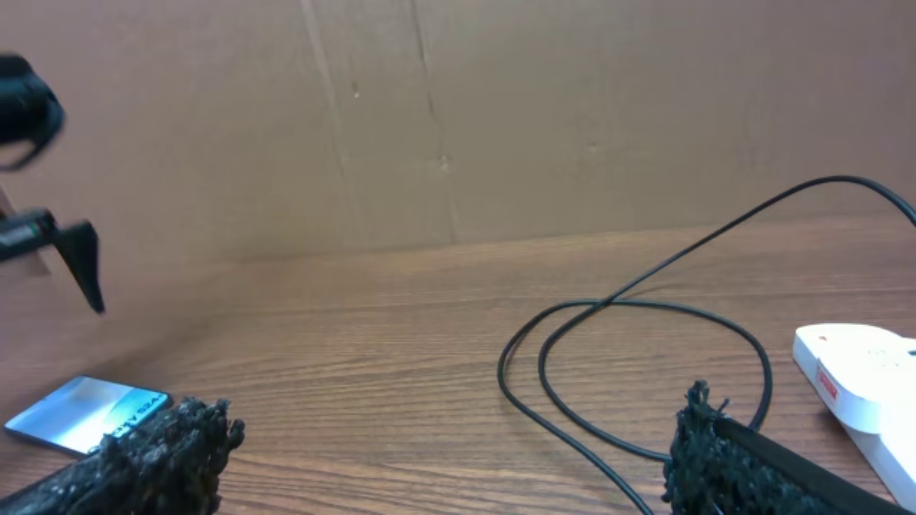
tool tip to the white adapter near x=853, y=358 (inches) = 11.9
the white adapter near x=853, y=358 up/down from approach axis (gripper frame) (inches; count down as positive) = 3.9
